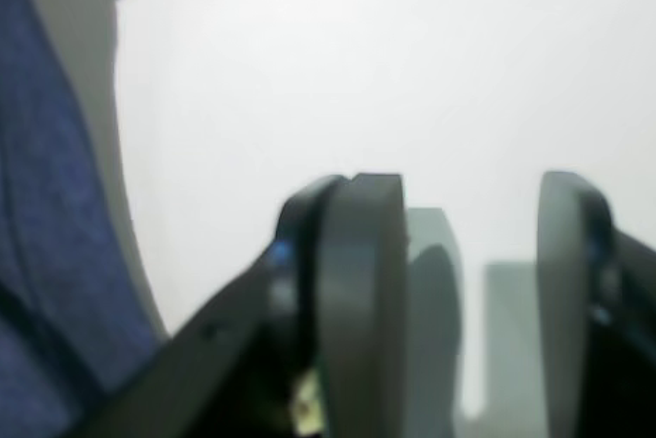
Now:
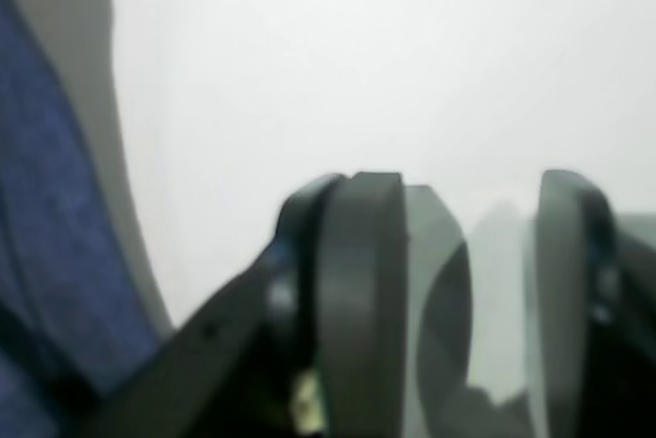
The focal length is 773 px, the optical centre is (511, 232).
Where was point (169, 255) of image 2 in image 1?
[158, 244]
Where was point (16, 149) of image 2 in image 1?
[27, 151]
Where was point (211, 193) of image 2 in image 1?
[197, 194]
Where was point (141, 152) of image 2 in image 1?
[135, 157]
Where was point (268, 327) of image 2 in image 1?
on the gripper
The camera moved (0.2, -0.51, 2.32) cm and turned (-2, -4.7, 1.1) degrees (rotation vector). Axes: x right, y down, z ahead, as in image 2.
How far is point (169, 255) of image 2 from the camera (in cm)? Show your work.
Match in image 1: (158, 244)
Lens distortion: small
Without the rotation = (158, 244) rotated by (2, 4.7, -1.1) degrees = (232, 223)
Disparity in x = 232 - 169 = 63 px
Pixels from centre = 232 - 511 = -279 px
Depth = (focal length · move right - pixels from centre · move ahead) / disparity = (773 · 0.2 - (-279) · 2.32) / 63 = (154.6 - (-647.28)) / 63 = 801.88 / 63 = 12.7 cm
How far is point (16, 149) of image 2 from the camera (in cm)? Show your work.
Match in image 1: (27, 151)
Lens distortion: small
Without the rotation = (27, 151) rotated by (2, 4.7, -1.1) degrees = (108, 136)
Disparity in x = 108 - 16 = 92 px
Pixels from centre = 108 - 511 = -403 px
Depth = (focal length · move right - pixels from centre · move ahead) / disparity = (773 · 0.2 - (-403) · 2.32) / 92 = (154.6 - (-934.96)) / 92 = 1089.56 / 92 = 11.8 cm
